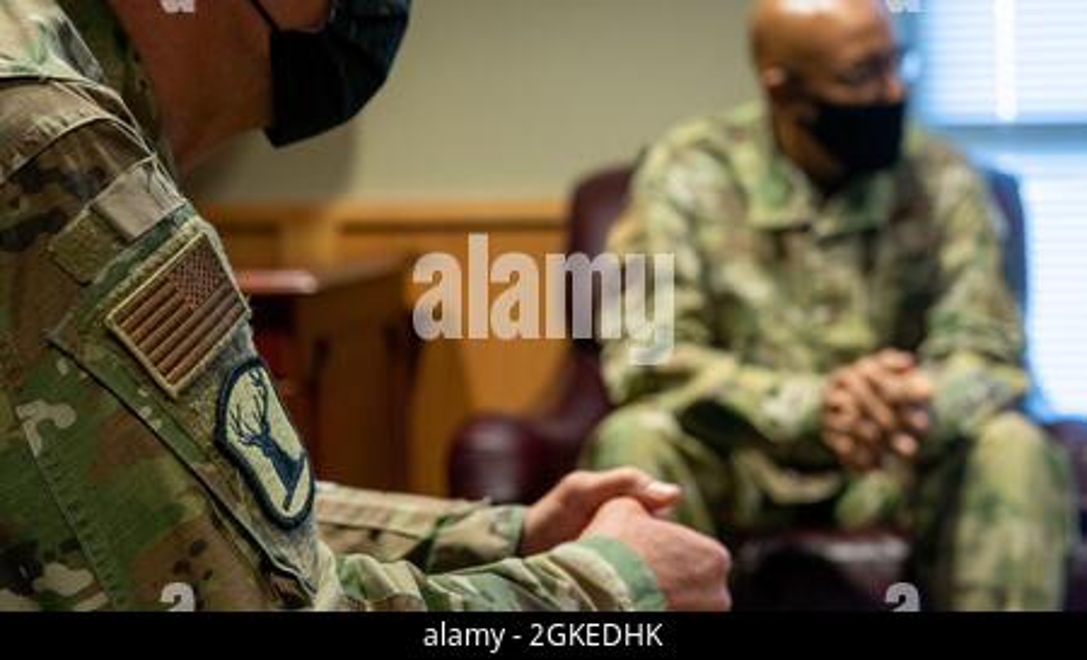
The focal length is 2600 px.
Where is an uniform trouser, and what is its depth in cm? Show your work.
Pixel: (940, 506)
Endpoints: (588, 453), (1076, 535)
Apparent size = √((1076 − 588)² + (535 − 453)²) = 495 px
Real size ≈ 64.9 cm
Depth = focal length × real size / apparent size = 2600 × 64.9 / 495 = 340.9 cm
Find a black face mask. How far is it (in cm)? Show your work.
Pixel: (861, 134)
Endpoints: (808, 124), (902, 141)
Apparent size = √((902 − 808)² + (141 − 124)²) = 96 px
Real size ≈ 13.1 cm
Depth = focal length × real size / apparent size = 2600 × 13.1 / 96 = 354.8 cm
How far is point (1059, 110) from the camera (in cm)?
353.9
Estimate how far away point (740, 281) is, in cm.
358.4
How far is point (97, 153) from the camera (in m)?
2.136
